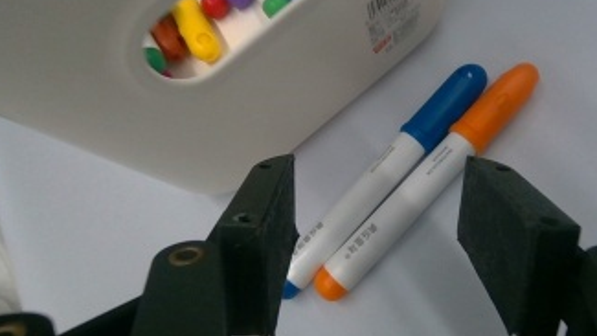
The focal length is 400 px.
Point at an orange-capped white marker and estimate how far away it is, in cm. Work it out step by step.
Pixel: (500, 103)
Endpoints: (320, 294), (533, 68)
Apparent size = √((533 - 320)² + (294 - 68)²) = 311 px
Real size ≈ 13.4 cm
Depth = focal length × real size / apparent size = 400 × 13.4 / 311 = 17.2 cm
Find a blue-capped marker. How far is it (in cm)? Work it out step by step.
Pixel: (425, 131)
Endpoints: (368, 169), (391, 190)
Apparent size = √((391 - 368)² + (190 - 169)²) = 31 px
Real size ≈ 1.4 cm
Depth = focal length × real size / apparent size = 400 × 1.4 / 31 = 18.1 cm
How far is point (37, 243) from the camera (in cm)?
22.3
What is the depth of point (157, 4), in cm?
9.5
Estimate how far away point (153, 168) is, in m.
0.15
